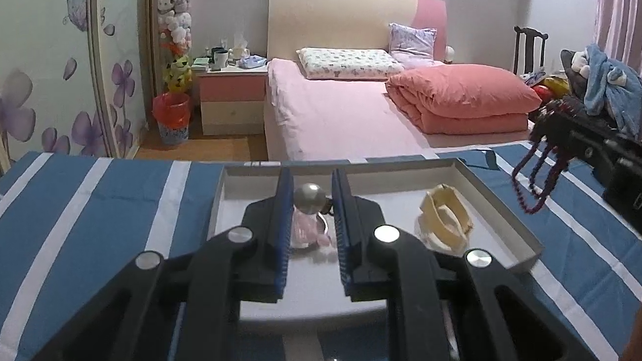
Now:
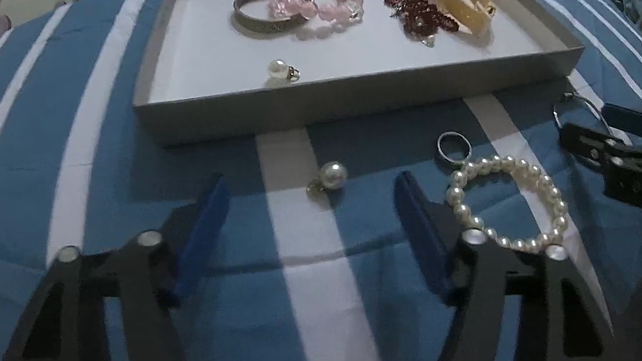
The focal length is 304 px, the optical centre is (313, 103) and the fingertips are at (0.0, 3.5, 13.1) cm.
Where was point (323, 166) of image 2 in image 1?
[327, 359]
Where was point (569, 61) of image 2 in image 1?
[531, 262]
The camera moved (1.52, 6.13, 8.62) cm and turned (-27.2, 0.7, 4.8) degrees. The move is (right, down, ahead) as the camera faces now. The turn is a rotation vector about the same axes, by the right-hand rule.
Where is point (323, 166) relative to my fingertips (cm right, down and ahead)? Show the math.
Match in image 1: (327, 359)
Lens distortion: too large to triangulate
Estimated depth ≈ 14.9 cm
Right of the camera = (x − centre x) × depth ÷ focal length = (323 − 313) × 14.9 ÷ 304 = 0.5 cm
Down from the camera = (y − centre y) × depth ÷ focal length = (166 − 103) × 14.9 ÷ 304 = 3.1 cm
Offset = (right, down, depth) − fingertips = (0.5, 3.1, 14.9) − (0.0, 3.5, 13.1) = (0.5, -0.4, 1.8) cm
Between the fingers? no
